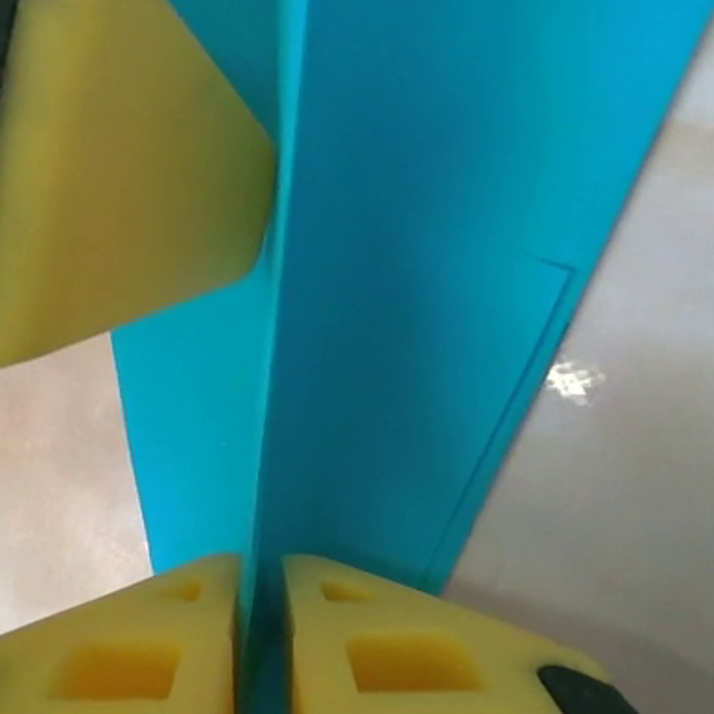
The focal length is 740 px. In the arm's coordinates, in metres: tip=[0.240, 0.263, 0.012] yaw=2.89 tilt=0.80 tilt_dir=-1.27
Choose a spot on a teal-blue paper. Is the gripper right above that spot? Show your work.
Teal-blue paper: at (458, 36)
Where the gripper would land: (267, 588)
Error right in the picture ≈ 0.029 m
Error up in the picture ≈ 0.069 m
Picture right, in the arm's axes = (cos(yaw), sin(yaw)) = (cos(2.89), sin(2.89)) = (-0.969, 0.249)
Picture up, in the arm's axes = (-sin(yaw), cos(yaw)) = (-0.249, -0.969)
Move = error right × picture right + error up × picture up = 0.029 × (-0.969, 0.249) + 0.069 × (-0.249, -0.969) = (-0.045, -0.060) m
Goal = tip + move = (0.240, 0.263) + (-0.045, -0.060) = (0.195, 0.203) m
Distance to move = √((-0.045)² + (-0.060)²) = 0.075 m
Lined up (within 0.02 m)? 0.075 ≥ 0.02, so no
